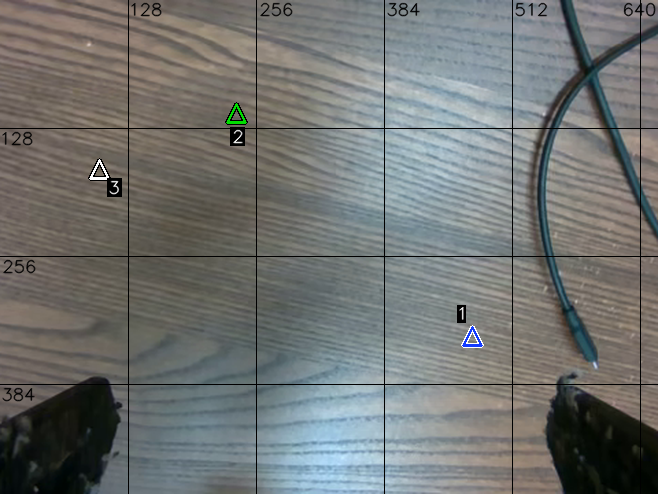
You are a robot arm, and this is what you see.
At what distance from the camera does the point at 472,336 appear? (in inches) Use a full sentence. The z-distance from the camera to the point at 472,336 is 9.9 inches.
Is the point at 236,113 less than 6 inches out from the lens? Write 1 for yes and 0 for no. 0
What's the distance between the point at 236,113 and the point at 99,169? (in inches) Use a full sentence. The vector from the point at 236,113 to the point at 99,169 has a length of 3.0 inches.
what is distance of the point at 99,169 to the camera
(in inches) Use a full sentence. Along the camera's viewing axis, the point at 99,169 is 9.1 inches out.
